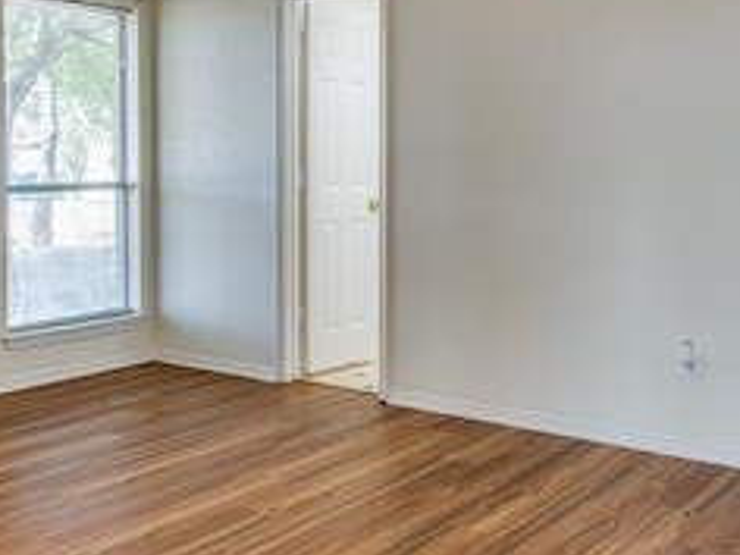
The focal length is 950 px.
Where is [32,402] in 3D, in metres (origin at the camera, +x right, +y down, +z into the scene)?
(-1.67, 0.61, 4.67)

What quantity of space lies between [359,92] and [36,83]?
5.92 feet

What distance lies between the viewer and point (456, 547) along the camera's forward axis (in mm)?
3045

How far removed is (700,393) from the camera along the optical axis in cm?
388

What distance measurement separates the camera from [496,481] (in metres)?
3.65

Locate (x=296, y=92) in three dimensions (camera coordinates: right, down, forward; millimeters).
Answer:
(-402, -1002, 4990)

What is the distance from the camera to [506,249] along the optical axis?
169 inches

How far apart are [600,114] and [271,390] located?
2204 millimetres

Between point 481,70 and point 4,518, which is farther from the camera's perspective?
point 481,70

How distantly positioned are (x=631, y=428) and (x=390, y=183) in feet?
5.06

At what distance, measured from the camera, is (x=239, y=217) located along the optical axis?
519cm

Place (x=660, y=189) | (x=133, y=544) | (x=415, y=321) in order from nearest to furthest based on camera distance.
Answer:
(x=133, y=544)
(x=660, y=189)
(x=415, y=321)

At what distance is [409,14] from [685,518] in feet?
8.15

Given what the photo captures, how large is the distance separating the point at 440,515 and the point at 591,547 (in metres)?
0.50

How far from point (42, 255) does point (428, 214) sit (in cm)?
211

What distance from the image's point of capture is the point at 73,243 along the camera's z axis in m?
5.20

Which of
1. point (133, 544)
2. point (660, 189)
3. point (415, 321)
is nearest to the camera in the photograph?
point (133, 544)

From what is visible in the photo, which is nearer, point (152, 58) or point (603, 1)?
point (603, 1)

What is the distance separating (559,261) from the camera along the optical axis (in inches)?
164

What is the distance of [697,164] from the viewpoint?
3773mm

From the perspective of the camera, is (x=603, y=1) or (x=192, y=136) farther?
(x=192, y=136)

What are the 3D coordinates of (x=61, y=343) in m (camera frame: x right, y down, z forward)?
(-1.69, 0.35, 5.12)

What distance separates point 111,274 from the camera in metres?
5.46
